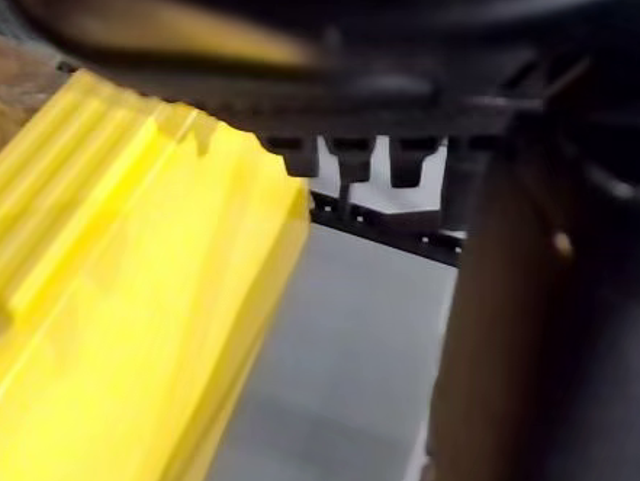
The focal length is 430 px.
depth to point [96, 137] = 19 centimeters.
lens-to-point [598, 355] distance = 3 centimeters.
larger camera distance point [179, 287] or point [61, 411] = Point [179, 287].
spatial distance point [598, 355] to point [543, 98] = 3 centimeters.
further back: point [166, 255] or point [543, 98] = Point [166, 255].
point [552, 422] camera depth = 4 centimeters.
